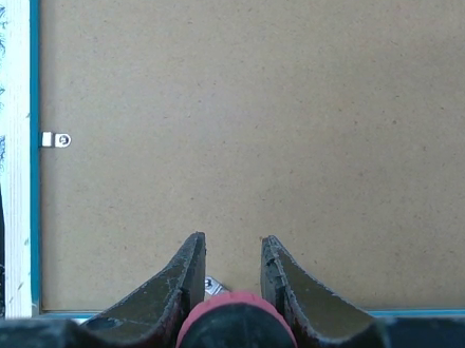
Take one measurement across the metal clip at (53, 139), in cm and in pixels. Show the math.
Real size ≈ 1.6 cm
Endpoints: (41, 139), (70, 139)
Size in pixels = 70 - 41 = 29 px
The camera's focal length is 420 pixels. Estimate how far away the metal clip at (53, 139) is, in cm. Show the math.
Depth = focal length * real size / size in pixels = 420 * 1.6 / 29 = 23.2 cm
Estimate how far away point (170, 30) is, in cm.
22.9
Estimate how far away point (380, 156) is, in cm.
21.7
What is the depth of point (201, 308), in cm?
8.0
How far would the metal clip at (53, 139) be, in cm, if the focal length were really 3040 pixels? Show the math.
Depth = focal length * real size / size in pixels = 3040 * 1.6 / 29 = 167.7 cm
